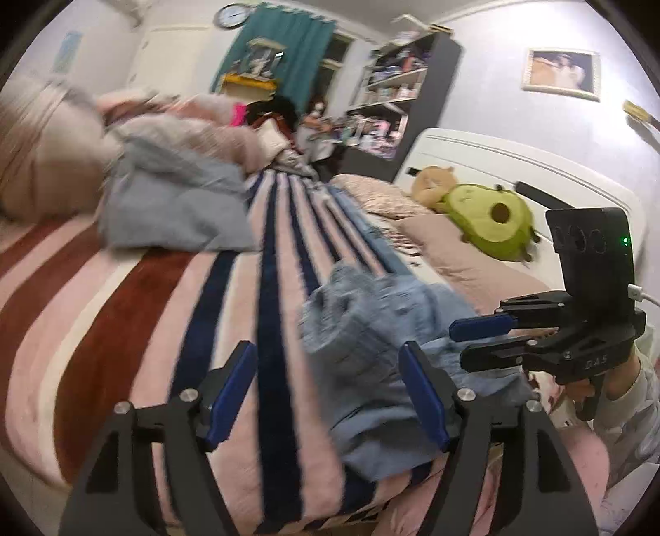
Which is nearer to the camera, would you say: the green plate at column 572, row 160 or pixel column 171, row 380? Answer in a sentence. This image doesn't seem to have a green plate in it.
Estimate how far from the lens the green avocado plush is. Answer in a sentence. The distance between the lens and the green avocado plush is 29.1 inches.
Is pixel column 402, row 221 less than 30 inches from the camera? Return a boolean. False
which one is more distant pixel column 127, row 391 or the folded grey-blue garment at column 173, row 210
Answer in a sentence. Of pixel column 127, row 391 and the folded grey-blue garment at column 173, row 210, the one with the larger depth is the folded grey-blue garment at column 173, row 210.
